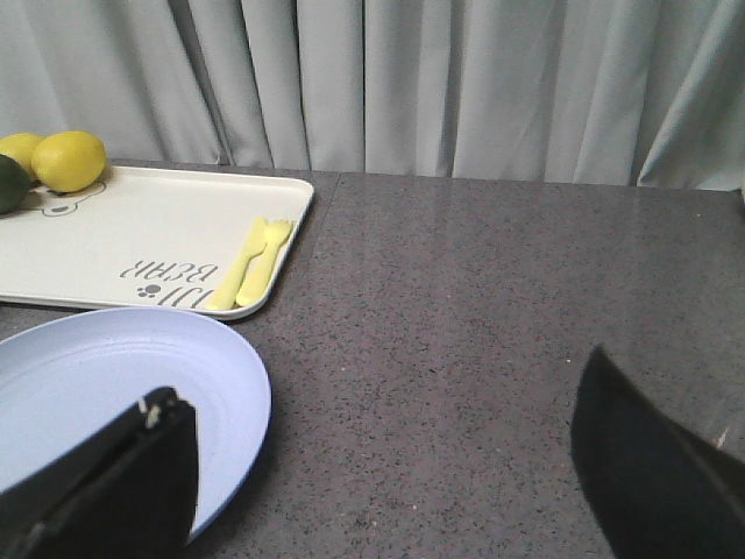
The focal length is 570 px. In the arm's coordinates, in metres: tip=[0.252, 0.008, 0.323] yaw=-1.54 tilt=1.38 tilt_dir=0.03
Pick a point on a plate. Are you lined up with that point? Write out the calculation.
Plate: at (76, 369)
Where the gripper would land if it went straight down: below the image
Error right in the image: about -0.225 m
Error up in the image: about 0.238 m
Image right, in the arm's axes = (cos(yaw), sin(yaw)) = (cos(-1.54), sin(-1.54)) = (0.031, -1.000)
Image up, in the arm's axes = (-sin(yaw), cos(yaw)) = (1.000, 0.031)
Move = error right * image right + error up * image up = -0.225 * (0.031, -1.000) + 0.238 * (1.000, 0.031) = (0.231, 0.232) m
New position = tip + move = (0.252, 0.008) + (0.231, 0.232) = (0.483, 0.240) m
Distance to move = sqrt(0.231^2 + 0.232^2) = 0.327 m
Lined up (within 0.02 m)? 0.327 >= 0.02, so no
